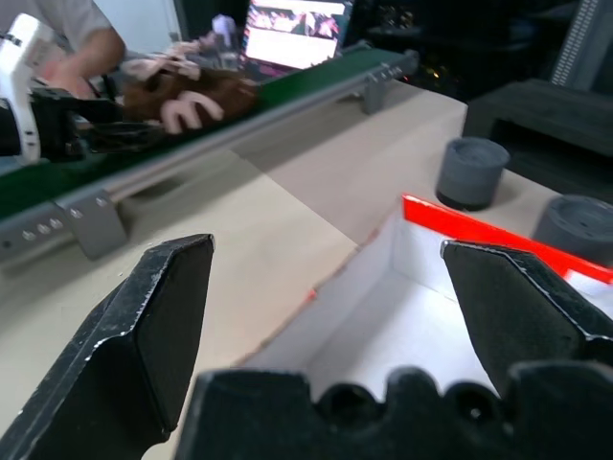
Depth to point (x=378, y=20), please. Tell me briefly.
The distance between the lens and point (x=378, y=20) is 93.0cm.

Give the depth of point (x=263, y=34) relative to the camera. Tell me briefly.
From the lens, point (x=263, y=34) is about 94.7cm away.

Estimate how far from the lens point (x=291, y=177) is. Tell me briefly.
The camera is separated from point (x=291, y=177) by 49.3cm.

Need depth of point (x=127, y=127) from the camera. Tell me briefly.
In this image, the depth of point (x=127, y=127) is roughly 37.9cm.

how far is it point (x=263, y=34) to point (x=378, y=20)
Tell me briefly.
Straight-line distance, point (x=263, y=34) to point (x=378, y=20): 28.7cm.

Camera distance of point (x=407, y=67)? Tell me briefly.
Measured from the camera, point (x=407, y=67) is 62.4cm away.

How far does point (x=565, y=135) lie from the point of view of this shot? Tell me briefly.
Point (x=565, y=135) has a depth from the camera of 40.3cm.

